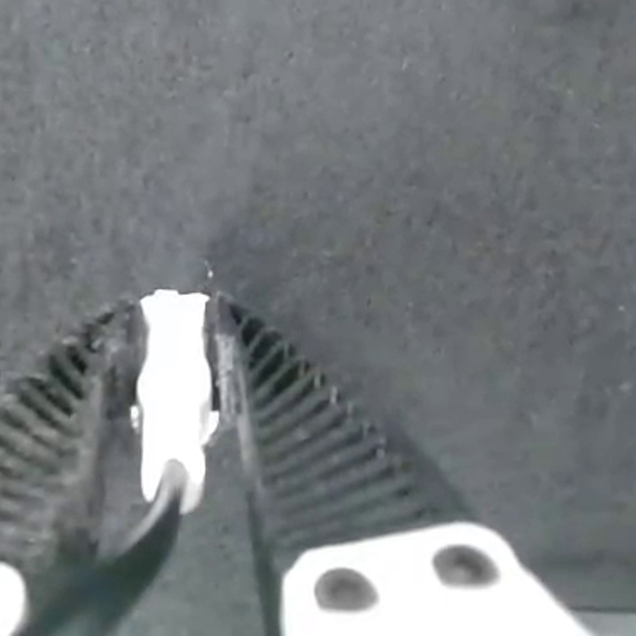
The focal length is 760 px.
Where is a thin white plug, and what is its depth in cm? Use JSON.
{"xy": [174, 392], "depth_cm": 11.5}
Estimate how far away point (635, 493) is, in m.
0.148
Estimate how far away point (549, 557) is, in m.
0.150
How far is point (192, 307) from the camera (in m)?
0.128
